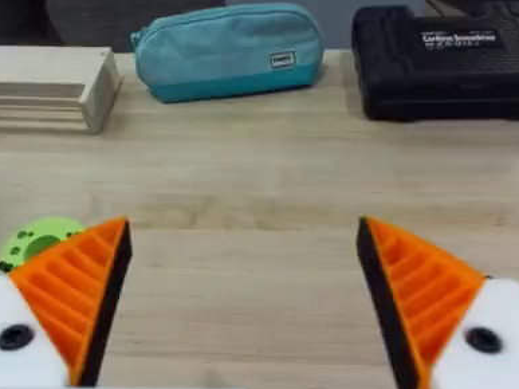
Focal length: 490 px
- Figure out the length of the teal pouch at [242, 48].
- 232 mm
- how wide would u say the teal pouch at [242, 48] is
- 105 mm
